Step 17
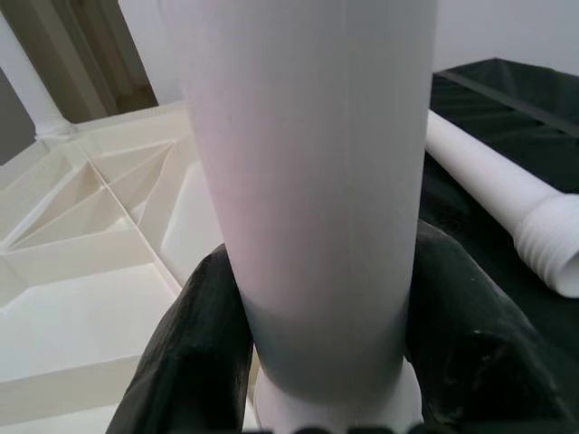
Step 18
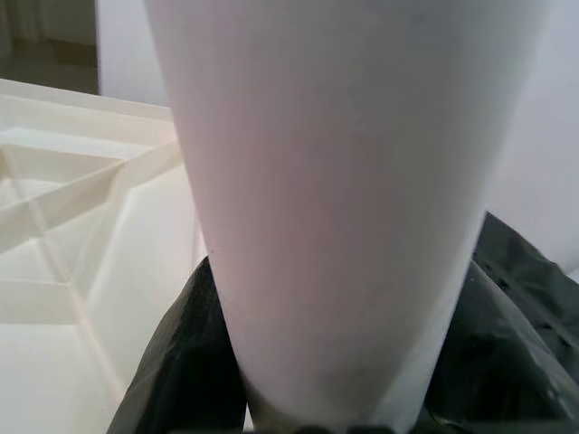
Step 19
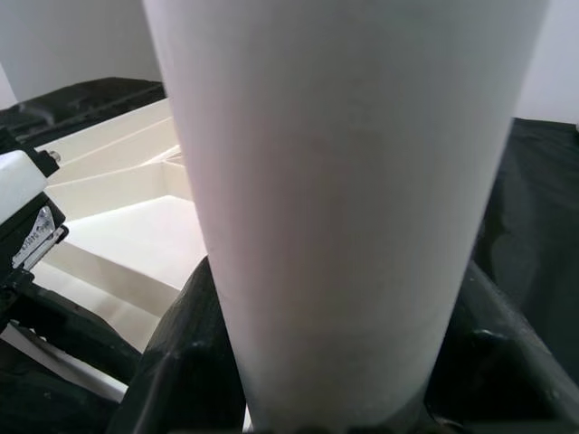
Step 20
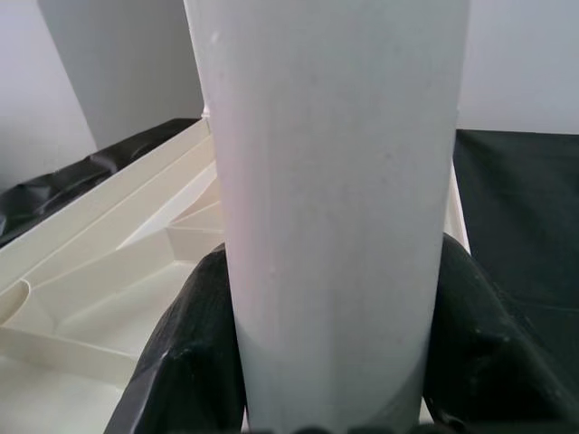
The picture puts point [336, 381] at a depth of 0.058 m.
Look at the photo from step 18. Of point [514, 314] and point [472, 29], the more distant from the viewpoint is point [514, 314].
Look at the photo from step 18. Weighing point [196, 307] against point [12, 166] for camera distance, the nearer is point [196, 307].
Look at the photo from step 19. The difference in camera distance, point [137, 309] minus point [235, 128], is 0.203 m.
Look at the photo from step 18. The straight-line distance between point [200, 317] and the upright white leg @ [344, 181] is 0.035 m.
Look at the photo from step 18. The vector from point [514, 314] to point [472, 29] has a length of 0.049 m.
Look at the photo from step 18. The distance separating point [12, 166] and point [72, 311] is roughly 0.154 m.
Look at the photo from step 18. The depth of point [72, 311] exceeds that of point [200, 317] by 0.126 m.
